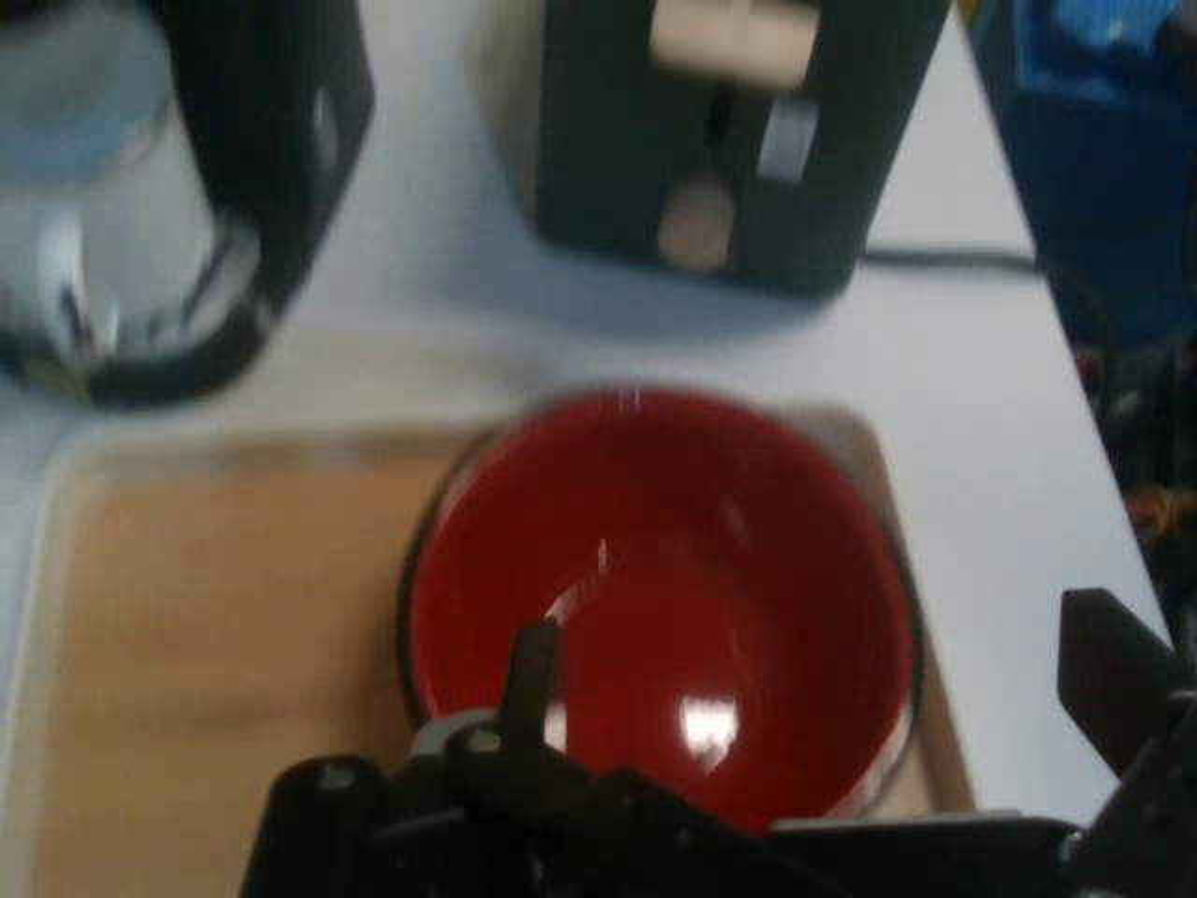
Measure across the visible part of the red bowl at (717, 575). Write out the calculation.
Actual size ≈ 15.3 cm
Edges: (437, 509), (916, 681)
Size in pixels = √((916 − 437)² + (681 − 509)²) = 509 px
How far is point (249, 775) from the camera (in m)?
0.357
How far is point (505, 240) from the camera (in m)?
0.477
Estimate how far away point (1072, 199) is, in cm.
101.1
